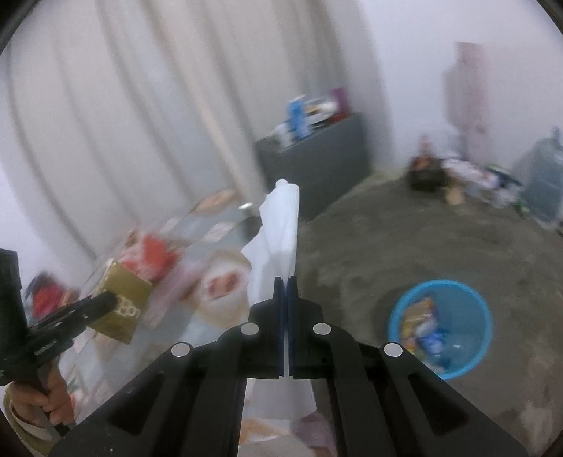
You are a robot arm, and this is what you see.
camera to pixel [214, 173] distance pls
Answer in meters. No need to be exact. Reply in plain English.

Pixel [214, 173] lies at roughly 1.18 meters from the camera.

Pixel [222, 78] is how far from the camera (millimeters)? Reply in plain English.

In camera coordinates, pixel [222, 78] has a depth of 814 millimeters.

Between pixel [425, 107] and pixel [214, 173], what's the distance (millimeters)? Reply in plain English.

The distance separating pixel [425, 107] and pixel [214, 173] is roughly 1229 millimeters.

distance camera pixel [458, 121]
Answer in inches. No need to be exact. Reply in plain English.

From where the picture was taken, pixel [458, 121] is about 34 inches away.

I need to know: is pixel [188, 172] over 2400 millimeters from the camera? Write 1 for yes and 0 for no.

0

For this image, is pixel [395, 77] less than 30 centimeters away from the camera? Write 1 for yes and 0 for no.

0

